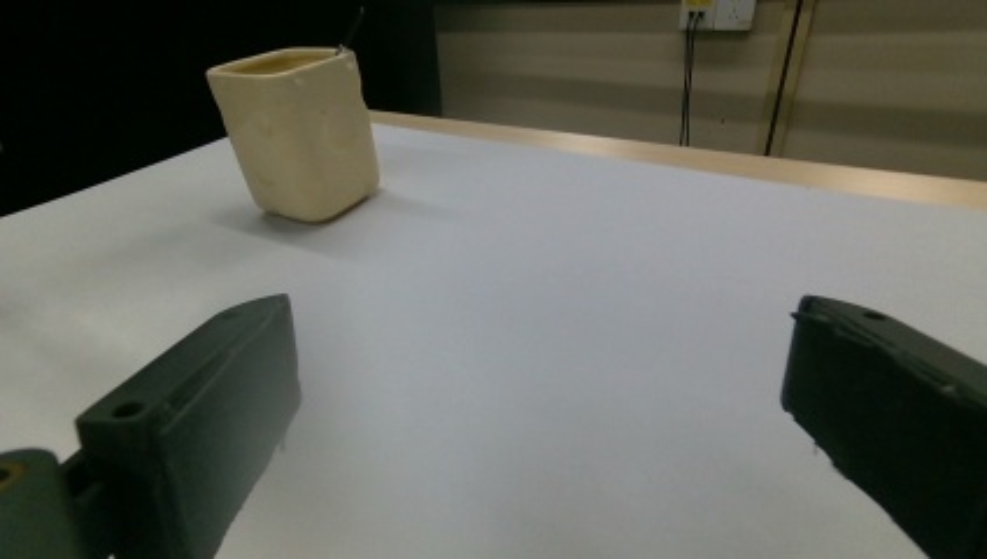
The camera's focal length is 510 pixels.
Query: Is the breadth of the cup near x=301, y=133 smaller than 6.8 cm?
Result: No.
